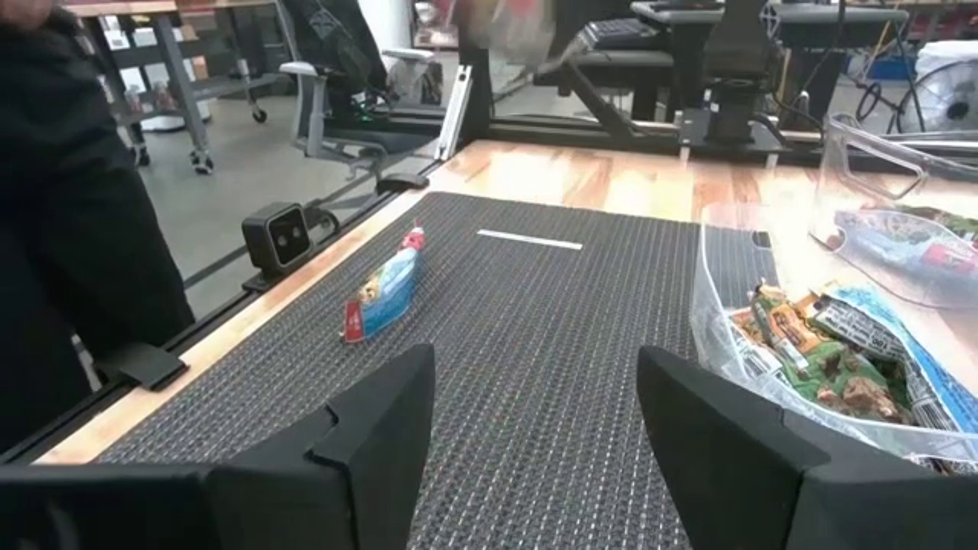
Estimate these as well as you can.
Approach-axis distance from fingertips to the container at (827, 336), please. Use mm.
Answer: approximately 142 mm
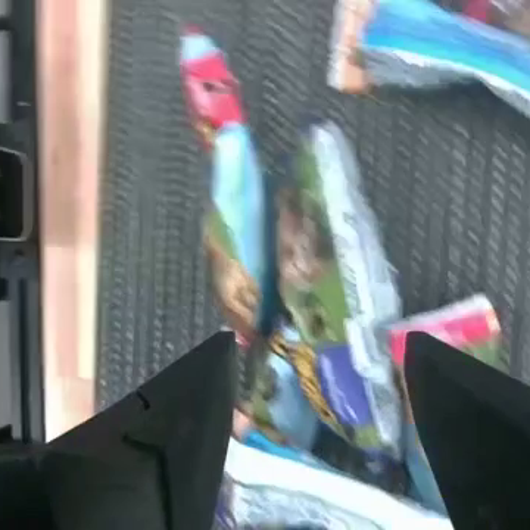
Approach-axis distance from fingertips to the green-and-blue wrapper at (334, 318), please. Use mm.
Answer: approximately 55 mm
